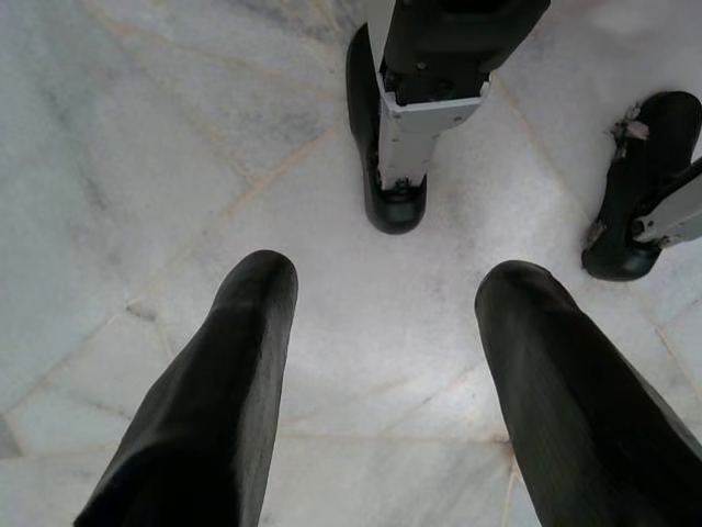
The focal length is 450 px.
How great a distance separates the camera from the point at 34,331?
0.488 m

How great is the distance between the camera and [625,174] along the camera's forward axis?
18.20 inches

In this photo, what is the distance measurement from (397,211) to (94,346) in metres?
0.368

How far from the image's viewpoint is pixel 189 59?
42.8cm

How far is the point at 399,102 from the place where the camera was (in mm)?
237

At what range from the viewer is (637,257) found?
45.5 centimetres

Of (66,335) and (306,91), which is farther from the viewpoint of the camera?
(66,335)

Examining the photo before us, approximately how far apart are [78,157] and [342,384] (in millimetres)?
375

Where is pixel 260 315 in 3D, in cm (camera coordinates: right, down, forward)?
(-1.5, 0.8, 7.3)

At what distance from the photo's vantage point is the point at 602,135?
1.541 feet

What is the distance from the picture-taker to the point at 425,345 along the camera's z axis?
1.721ft

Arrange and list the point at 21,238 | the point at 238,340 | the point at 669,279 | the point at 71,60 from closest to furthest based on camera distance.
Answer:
the point at 238,340 → the point at 71,60 → the point at 21,238 → the point at 669,279

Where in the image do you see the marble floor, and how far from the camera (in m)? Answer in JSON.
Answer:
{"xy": [133, 165], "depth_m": 0.453}

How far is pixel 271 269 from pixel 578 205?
0.484m

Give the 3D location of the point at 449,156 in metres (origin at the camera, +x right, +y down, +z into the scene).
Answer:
(0.100, -0.114, 0.469)

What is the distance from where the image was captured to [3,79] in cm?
42.6

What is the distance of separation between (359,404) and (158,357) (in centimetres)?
23.9

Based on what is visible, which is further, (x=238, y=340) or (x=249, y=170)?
(x=249, y=170)
